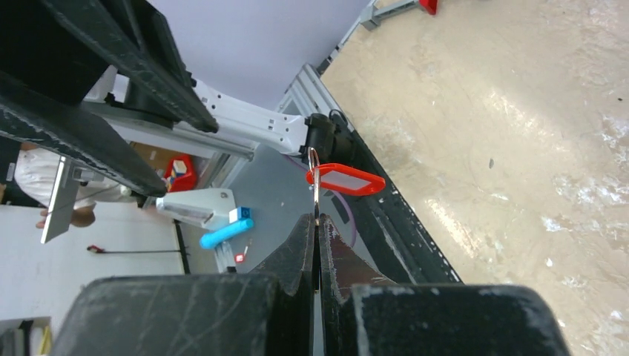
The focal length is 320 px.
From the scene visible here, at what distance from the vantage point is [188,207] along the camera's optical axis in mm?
835

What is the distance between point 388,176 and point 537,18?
32.3 centimetres

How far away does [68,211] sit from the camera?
1063mm

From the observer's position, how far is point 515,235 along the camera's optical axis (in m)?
0.43

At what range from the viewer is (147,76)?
123 mm

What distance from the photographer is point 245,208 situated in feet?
2.84

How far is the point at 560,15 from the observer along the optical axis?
0.44 meters

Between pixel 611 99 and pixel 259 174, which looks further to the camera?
pixel 259 174

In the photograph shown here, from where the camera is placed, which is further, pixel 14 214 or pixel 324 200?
pixel 14 214

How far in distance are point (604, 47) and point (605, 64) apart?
0.075 ft

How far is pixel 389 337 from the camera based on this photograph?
1.17 inches

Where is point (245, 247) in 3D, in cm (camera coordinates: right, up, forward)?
(-20.1, -17.5, 86.6)

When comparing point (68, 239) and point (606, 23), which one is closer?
point (606, 23)

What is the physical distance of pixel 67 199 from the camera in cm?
104.8

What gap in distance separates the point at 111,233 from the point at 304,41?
2515 mm

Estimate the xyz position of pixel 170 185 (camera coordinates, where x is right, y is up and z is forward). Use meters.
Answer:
(-0.562, -0.010, 1.200)

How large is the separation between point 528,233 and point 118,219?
297.0 centimetres
